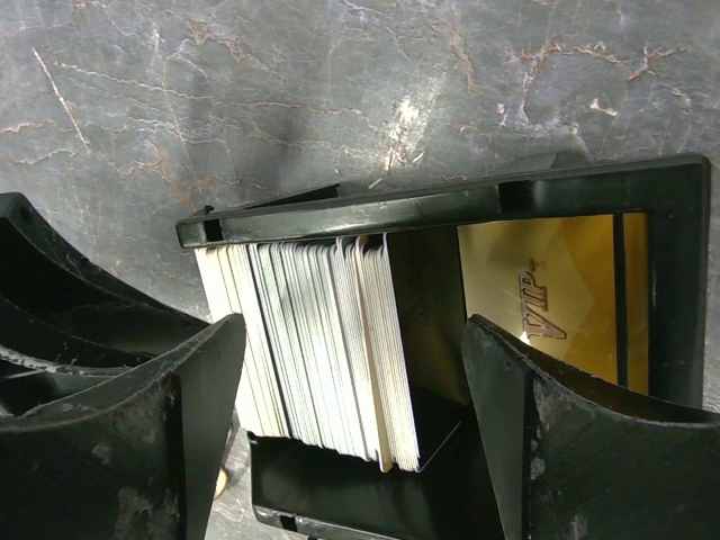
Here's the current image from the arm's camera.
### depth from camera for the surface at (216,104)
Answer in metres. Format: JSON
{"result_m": 0.218}

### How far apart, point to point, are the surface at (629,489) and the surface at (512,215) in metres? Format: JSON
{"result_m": 0.060}

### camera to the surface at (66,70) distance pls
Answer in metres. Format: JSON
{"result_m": 0.255}

